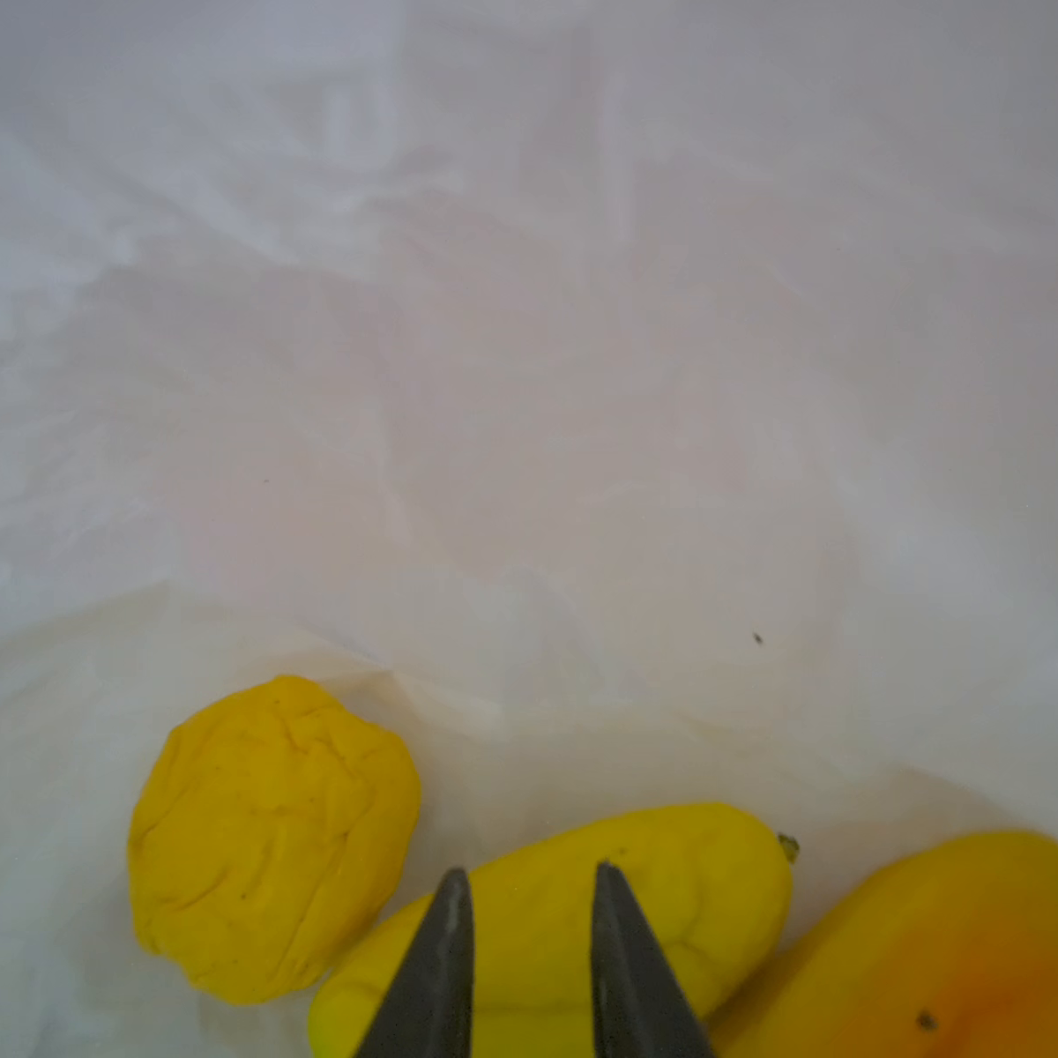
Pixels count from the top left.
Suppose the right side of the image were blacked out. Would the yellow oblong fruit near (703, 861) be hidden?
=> yes
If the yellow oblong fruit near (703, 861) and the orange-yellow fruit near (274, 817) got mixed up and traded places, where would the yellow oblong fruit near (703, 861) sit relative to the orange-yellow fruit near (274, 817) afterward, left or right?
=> left
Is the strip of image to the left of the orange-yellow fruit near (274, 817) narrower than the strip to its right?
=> yes
